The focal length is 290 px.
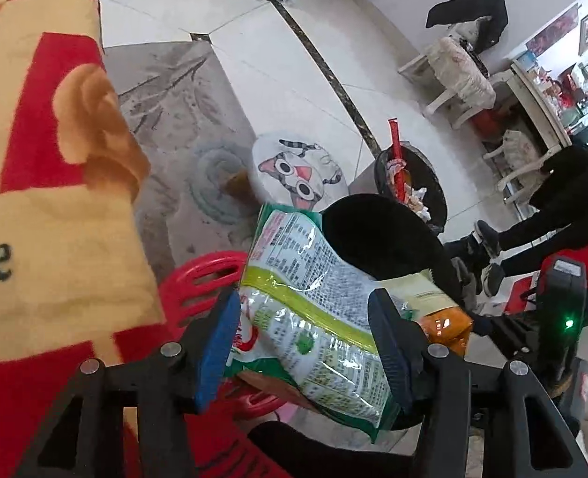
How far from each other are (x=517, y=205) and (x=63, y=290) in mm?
2894

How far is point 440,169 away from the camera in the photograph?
4.691ft

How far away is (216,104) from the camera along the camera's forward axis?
812 millimetres

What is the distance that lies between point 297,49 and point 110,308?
4.728ft

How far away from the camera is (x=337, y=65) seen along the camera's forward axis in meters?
1.308

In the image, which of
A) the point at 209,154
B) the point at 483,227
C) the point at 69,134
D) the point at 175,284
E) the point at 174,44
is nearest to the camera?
the point at 69,134

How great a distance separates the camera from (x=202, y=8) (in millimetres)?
989

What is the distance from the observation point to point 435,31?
5.538 feet

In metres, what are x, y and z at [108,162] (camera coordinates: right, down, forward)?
(-0.104, -0.041, 0.134)

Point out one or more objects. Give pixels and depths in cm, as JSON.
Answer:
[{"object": "red plastic stool", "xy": [200, 276], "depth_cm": 40.4}, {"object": "cat-print stool", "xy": [294, 173], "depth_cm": 62.9}]

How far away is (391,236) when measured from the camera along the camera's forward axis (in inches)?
11.14

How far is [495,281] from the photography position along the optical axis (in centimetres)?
121.8

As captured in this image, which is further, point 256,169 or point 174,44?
point 174,44

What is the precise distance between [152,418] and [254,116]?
93.3cm

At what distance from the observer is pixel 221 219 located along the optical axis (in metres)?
0.686

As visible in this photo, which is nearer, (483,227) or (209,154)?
(209,154)

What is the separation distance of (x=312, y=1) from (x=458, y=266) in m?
2.080

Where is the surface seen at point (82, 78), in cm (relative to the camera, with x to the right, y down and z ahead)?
(-14.6, -10.6, 13.3)
